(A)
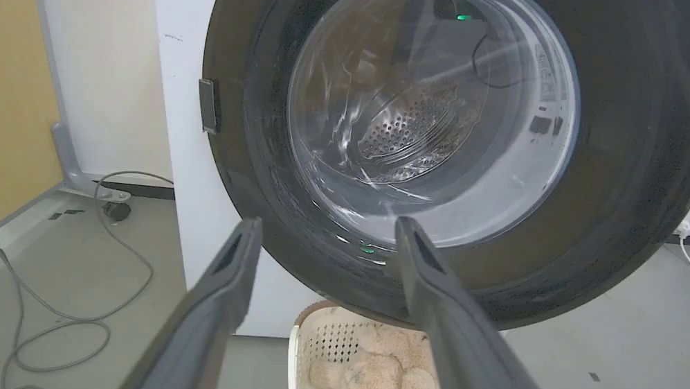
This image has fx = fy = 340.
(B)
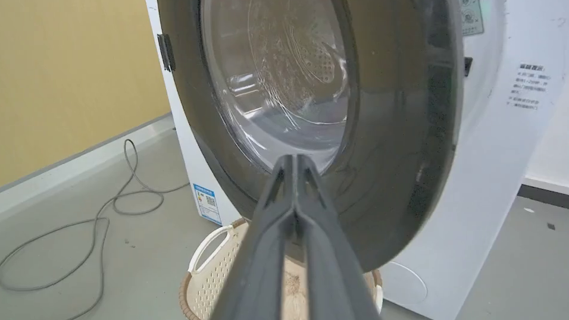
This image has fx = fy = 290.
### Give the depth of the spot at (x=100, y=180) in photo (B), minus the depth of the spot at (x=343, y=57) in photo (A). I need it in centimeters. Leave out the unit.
58.1

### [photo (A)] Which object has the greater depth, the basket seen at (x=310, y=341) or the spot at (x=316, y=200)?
basket seen at (x=310, y=341)

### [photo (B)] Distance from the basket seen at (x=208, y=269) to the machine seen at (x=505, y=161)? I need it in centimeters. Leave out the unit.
49.3

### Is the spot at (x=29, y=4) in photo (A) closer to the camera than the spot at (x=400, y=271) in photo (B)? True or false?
False.

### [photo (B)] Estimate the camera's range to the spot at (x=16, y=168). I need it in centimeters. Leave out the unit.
89.6

